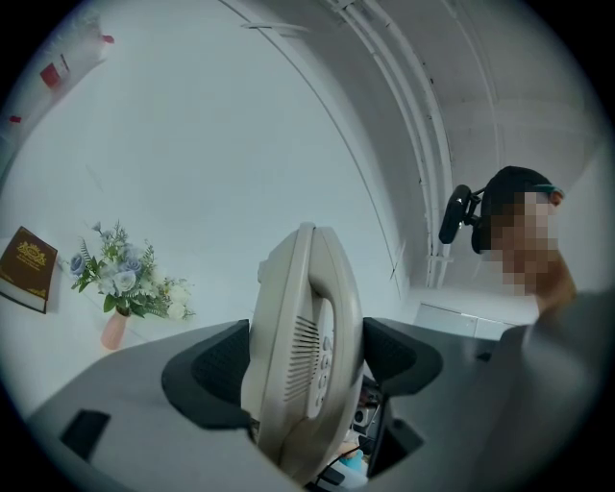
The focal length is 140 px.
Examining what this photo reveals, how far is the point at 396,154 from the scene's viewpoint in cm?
136.2

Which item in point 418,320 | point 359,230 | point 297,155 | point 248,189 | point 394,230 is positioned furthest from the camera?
point 418,320

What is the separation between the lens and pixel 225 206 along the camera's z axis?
0.46m

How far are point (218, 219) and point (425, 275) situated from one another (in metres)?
3.07

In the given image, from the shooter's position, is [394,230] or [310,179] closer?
[310,179]

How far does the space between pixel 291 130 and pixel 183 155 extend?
1.639 feet

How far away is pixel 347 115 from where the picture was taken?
0.88m

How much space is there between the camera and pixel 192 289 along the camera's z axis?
16.15 inches

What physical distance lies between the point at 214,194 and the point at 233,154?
0.17 metres

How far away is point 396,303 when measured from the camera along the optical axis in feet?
6.10

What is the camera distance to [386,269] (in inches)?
56.54

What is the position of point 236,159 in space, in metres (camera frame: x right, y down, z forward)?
(-0.258, -0.327, 0.467)

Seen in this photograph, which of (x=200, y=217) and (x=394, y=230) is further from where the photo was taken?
(x=394, y=230)

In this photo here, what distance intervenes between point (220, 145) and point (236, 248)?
38.8cm

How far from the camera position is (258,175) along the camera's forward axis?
529 mm

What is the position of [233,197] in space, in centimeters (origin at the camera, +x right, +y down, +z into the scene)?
(-26.2, -17.9, 47.6)

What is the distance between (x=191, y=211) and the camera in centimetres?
39.5
